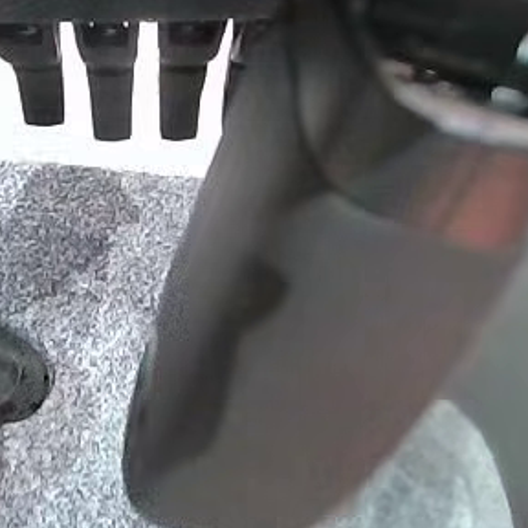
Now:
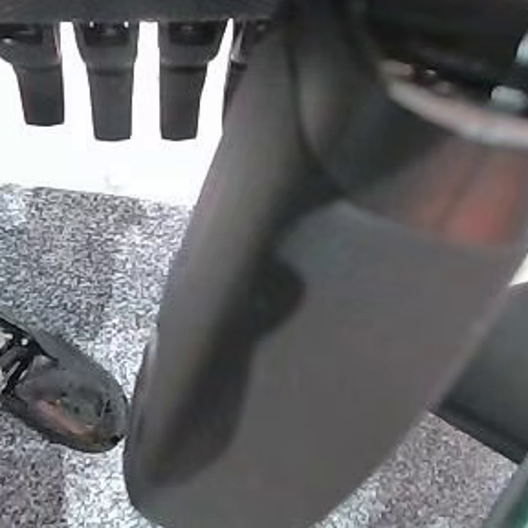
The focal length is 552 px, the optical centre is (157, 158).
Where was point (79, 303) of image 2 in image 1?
out of view
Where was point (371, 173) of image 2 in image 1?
on the gripper
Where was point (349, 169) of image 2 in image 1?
on the gripper
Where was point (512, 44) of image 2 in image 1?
on the gripper
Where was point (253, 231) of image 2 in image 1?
on the gripper
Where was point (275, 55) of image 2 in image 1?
on the gripper
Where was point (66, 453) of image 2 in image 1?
out of view
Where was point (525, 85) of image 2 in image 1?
on the gripper
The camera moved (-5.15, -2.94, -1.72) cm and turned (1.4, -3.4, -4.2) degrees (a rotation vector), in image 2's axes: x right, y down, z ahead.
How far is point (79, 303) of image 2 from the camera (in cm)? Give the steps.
Same point in image 1: out of view, so can't triangulate
Depth by eye ≈ 47.9 cm
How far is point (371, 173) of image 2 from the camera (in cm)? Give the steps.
Same point in image 1: it moves with the camera, so can't triangulate
Depth by eye ≈ 5.0 cm
